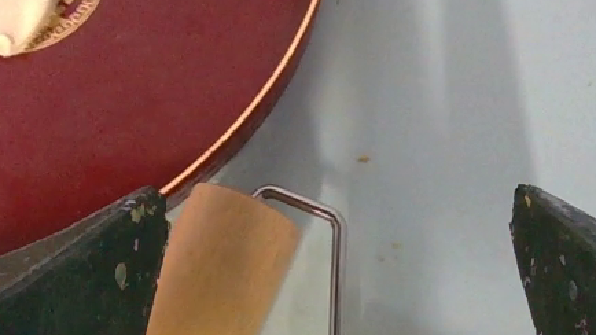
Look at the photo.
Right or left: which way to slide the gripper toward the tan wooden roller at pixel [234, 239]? left
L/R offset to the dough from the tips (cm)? 16.1 centimetres to the left
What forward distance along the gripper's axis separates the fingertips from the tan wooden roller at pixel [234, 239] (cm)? about 0.7 centimetres
